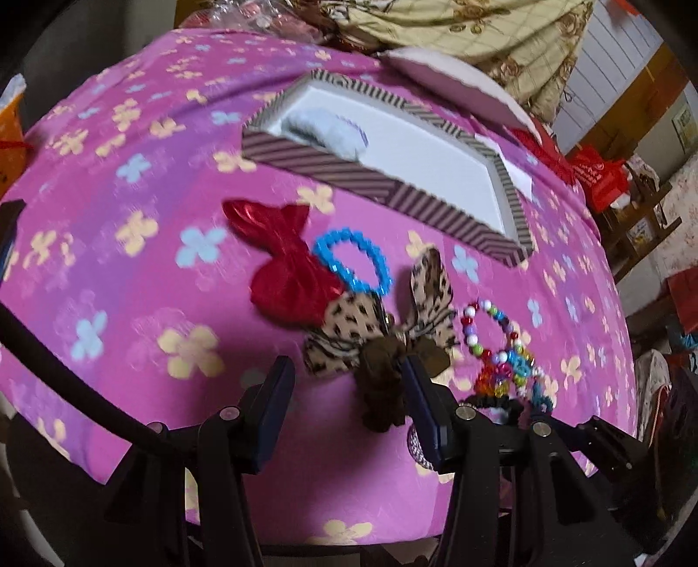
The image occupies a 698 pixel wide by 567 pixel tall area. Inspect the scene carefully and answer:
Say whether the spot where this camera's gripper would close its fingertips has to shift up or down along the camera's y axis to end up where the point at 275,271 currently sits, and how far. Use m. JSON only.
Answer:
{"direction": "up", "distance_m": 0.047}

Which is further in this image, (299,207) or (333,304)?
(299,207)

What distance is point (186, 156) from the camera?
20.2 cm

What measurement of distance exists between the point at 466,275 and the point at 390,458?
0.599ft

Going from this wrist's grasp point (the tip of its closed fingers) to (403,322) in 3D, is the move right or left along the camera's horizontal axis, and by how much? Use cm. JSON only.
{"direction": "right", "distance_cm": 4.2}

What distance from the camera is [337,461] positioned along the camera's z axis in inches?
5.68

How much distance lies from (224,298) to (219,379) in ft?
0.175

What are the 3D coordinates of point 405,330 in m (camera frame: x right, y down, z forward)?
(0.038, 0.025, 0.177)

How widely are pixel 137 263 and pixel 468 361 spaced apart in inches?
10.78

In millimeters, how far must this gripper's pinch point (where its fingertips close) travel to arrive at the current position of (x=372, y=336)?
35

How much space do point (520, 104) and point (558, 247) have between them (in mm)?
828

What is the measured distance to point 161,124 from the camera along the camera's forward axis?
8.06 inches

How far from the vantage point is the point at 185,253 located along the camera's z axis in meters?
0.167

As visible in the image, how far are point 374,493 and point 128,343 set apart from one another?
0.188 metres

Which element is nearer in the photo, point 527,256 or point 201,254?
point 201,254

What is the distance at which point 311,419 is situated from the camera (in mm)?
151

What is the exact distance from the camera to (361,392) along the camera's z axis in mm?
168

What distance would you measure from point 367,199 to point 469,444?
0.228 meters

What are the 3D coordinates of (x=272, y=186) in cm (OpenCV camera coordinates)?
(-6.9, -9.5, 21.9)

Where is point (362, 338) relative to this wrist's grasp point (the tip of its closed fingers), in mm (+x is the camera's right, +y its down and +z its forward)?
(8, -7, 30)

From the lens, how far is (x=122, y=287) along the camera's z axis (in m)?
0.139

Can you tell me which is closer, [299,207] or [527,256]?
[299,207]

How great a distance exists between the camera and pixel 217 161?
0.211 metres

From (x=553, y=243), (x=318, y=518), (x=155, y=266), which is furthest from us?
(x=553, y=243)

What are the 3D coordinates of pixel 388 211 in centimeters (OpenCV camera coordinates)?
(3.8, -7.9, 25.0)

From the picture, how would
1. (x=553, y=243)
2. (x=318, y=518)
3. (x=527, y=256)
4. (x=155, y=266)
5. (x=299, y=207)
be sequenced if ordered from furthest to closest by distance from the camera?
(x=553, y=243) > (x=527, y=256) > (x=299, y=207) > (x=155, y=266) > (x=318, y=518)

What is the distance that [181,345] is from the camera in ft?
0.468
